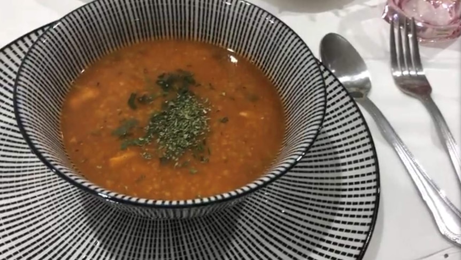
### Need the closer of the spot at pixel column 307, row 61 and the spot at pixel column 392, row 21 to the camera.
spot at pixel column 307, row 61

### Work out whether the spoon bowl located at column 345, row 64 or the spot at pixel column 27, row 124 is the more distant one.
spoon bowl located at column 345, row 64

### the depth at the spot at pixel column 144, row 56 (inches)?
19.7

